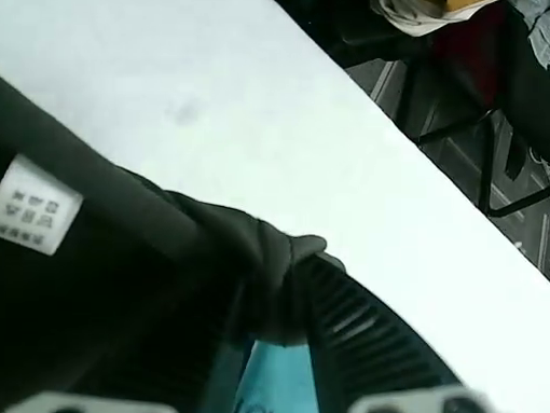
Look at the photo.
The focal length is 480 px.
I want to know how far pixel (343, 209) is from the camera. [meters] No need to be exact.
About 0.36 m from the camera.
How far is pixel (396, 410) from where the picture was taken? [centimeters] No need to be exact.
It's 8 cm away.
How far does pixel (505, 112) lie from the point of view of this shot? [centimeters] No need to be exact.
Roughly 127 cm from the viewpoint.
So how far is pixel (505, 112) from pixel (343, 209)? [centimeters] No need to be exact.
Somewhere around 110 cm.
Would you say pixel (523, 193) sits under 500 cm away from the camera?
yes
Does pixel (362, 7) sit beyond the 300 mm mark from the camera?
yes
